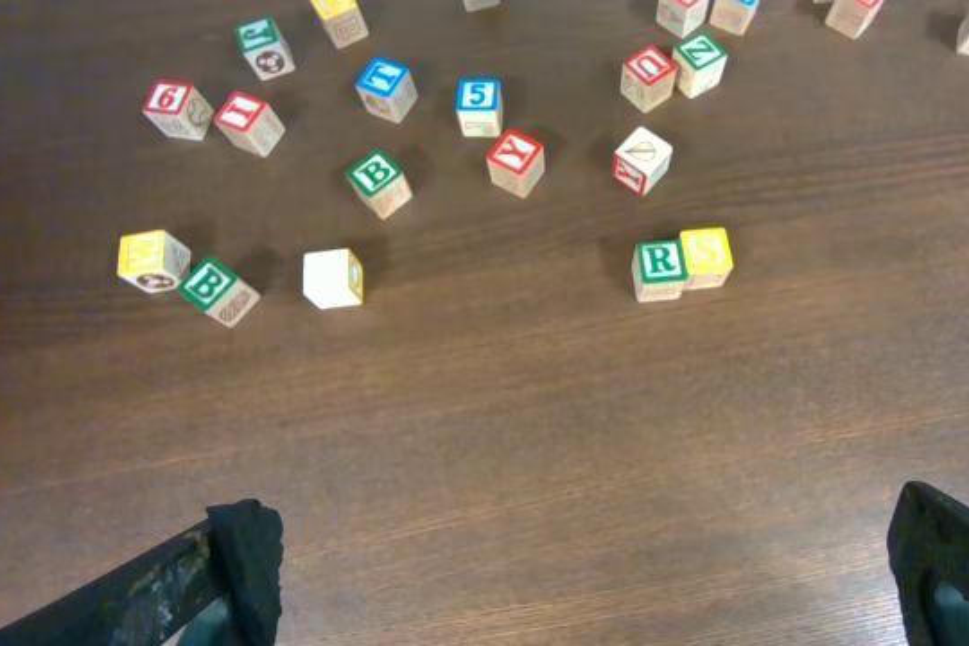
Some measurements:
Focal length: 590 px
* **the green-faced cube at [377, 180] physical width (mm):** 41
